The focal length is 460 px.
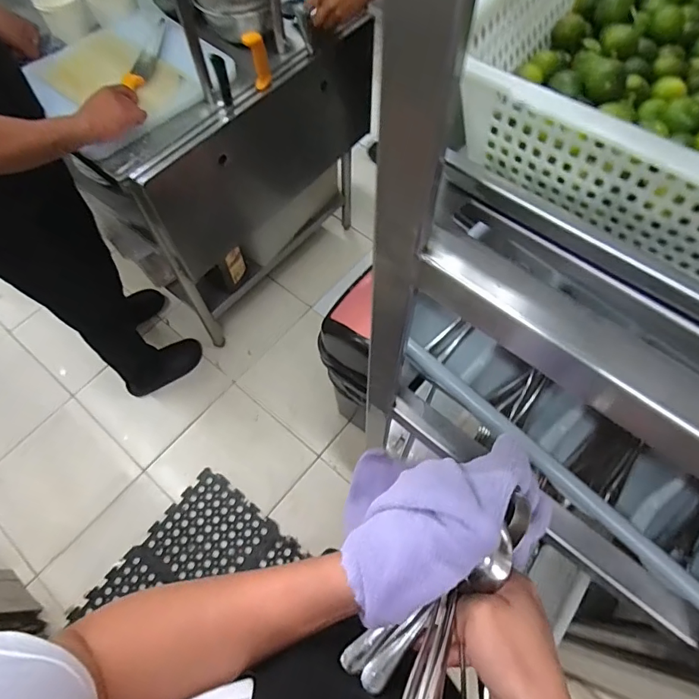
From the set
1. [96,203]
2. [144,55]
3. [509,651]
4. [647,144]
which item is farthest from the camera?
[96,203]

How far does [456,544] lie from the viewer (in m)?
0.337

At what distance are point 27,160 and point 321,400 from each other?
109.0cm

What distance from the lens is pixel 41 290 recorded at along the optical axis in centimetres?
108.7

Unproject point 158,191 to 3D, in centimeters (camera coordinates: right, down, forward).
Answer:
(-40.2, -33.3, 96.9)

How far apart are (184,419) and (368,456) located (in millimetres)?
1007

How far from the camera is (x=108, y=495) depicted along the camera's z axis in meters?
1.470

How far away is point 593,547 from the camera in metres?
0.542

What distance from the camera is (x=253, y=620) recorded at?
350 millimetres

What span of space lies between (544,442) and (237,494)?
1.123m

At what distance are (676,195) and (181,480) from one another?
1.493 m

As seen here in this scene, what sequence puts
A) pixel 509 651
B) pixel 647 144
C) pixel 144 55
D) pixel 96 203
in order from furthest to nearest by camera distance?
pixel 96 203 > pixel 144 55 > pixel 509 651 > pixel 647 144

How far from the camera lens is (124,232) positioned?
1471mm

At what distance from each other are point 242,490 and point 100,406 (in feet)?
1.855

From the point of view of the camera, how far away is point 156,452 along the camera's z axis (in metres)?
1.516

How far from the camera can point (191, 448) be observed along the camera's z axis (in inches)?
59.76

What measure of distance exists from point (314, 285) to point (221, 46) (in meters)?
0.802

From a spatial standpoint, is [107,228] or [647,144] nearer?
[647,144]

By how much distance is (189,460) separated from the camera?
149.8 cm

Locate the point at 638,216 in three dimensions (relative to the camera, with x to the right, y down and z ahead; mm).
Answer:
(178, -83, 284)

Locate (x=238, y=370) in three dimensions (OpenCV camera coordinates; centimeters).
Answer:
(-39.7, 7.6, 164.5)

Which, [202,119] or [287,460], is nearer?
[202,119]

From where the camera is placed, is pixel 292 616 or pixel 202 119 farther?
pixel 202 119
